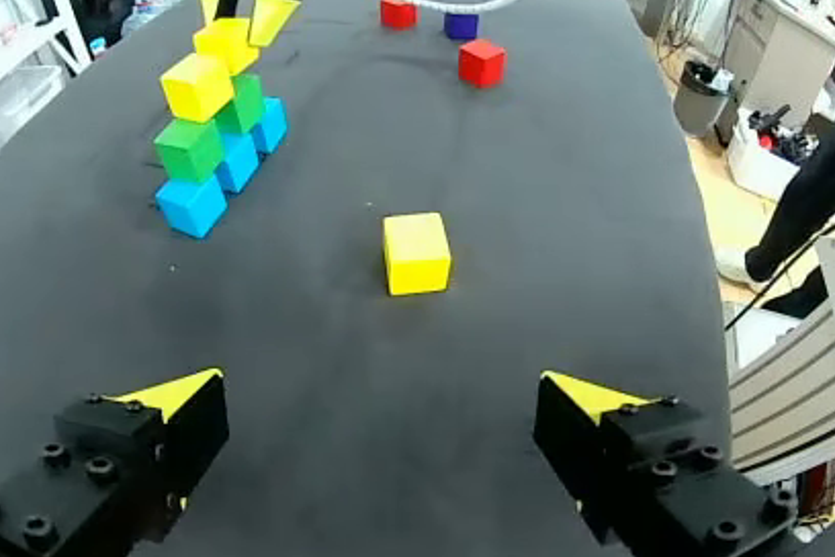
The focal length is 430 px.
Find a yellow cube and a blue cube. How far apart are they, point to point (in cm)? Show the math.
Yellow cube: at (416, 250), depth ≈ 21.1 cm
Blue cube: at (189, 205), depth ≈ 23.8 cm
Difference across the image ≈ 13.3 cm
Depth difference = 23.8 - 21.1 = 2.7 cm
Straight-line distance = √(difference across the image² + depth difference²) = √(13.3² + 2.7²) = 13.6 cm
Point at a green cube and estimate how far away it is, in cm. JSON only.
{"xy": [189, 148], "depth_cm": 22.7}
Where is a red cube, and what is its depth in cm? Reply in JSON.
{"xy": [479, 56], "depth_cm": 34.2}
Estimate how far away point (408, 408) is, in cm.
18.7
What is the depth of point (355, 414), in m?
0.186
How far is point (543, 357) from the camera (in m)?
0.201
